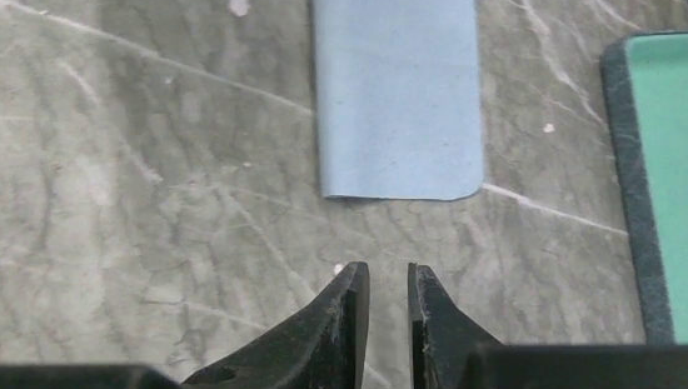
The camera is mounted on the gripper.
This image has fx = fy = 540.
> How far does the camera sit from the surface at (x=367, y=39)?
0.203 meters
> How far back from the lens is the surface at (x=621, y=38)?
0.222 meters
> distance from camera to the surface at (x=569, y=185)?
0.223 meters
> Check whether the distance from the camera to the surface at (x=449, y=18) is below 0.16 meters. (yes/no)
no
> 0.4 meters: is the surface at (x=654, y=223) farther than that from the camera? (yes/no)
no
